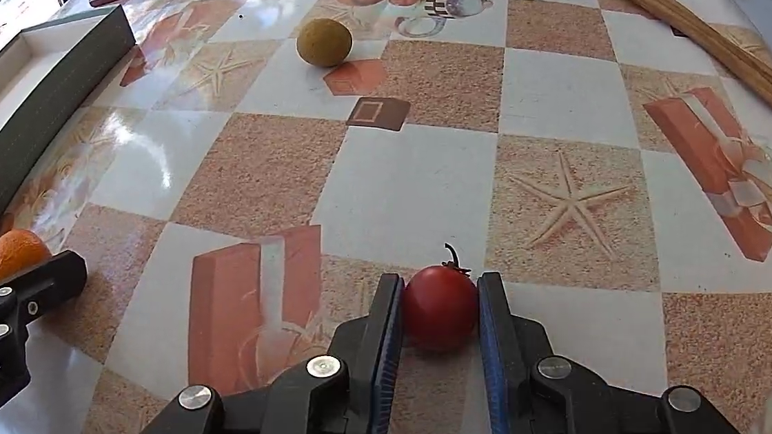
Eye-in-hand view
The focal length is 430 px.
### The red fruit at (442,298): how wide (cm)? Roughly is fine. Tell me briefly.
roughly 2 cm

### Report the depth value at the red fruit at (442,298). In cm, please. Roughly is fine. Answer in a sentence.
The camera is 11 cm from the red fruit at (442,298).

